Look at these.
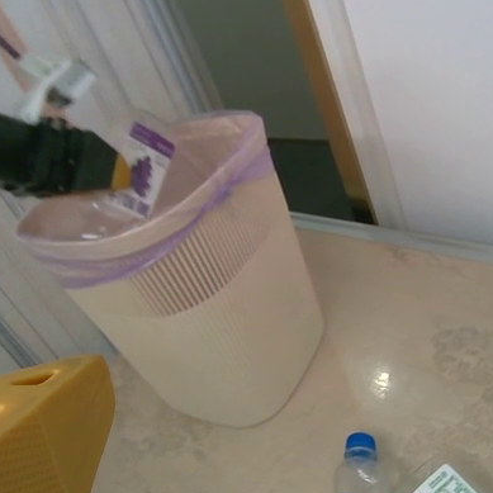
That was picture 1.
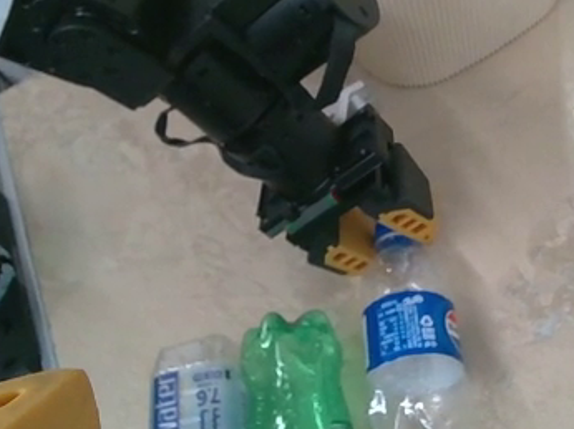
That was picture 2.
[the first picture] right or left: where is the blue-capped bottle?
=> right
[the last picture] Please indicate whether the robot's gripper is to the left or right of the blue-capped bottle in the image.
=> left
